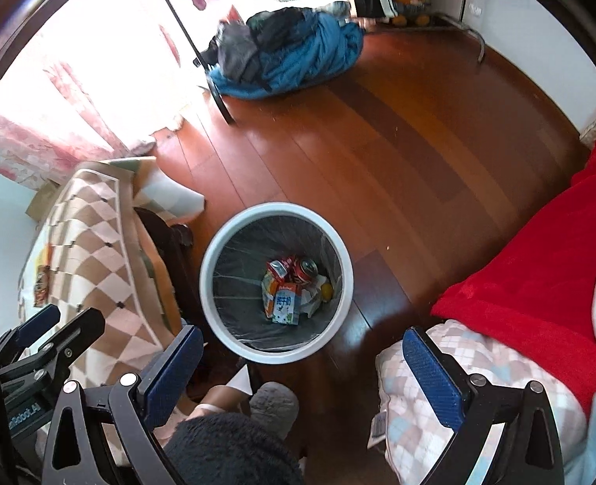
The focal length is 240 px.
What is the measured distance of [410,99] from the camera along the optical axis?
0.729 metres

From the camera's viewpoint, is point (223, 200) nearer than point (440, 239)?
No

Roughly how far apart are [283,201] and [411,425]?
0.637 m

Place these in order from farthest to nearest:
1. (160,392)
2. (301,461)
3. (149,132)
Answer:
(149,132)
(301,461)
(160,392)

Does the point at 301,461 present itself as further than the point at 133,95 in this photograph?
No

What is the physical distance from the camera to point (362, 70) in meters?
0.818

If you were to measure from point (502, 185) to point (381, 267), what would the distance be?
534 millimetres

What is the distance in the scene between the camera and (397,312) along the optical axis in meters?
0.555

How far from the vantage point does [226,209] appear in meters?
0.747

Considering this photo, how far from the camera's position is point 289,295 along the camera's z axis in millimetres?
510

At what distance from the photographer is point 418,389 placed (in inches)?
7.91

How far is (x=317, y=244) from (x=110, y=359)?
0.399 m

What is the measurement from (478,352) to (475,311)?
9.7 centimetres

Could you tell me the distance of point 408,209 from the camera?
0.622 meters

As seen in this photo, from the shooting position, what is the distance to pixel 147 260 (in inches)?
17.13

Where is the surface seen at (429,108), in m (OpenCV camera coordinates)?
(0.484, -0.510, 0.703)

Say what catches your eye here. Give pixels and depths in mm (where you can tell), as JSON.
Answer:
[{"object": "red blanket", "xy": [540, 275]}, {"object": "white round trash bin", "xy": [210, 306], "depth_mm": 377}, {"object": "red can", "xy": [306, 268], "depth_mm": 543}, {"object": "brown snack wrapper", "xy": [40, 290]}]

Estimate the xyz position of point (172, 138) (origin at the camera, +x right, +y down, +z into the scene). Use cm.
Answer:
(-58.1, -49.2, 93.8)
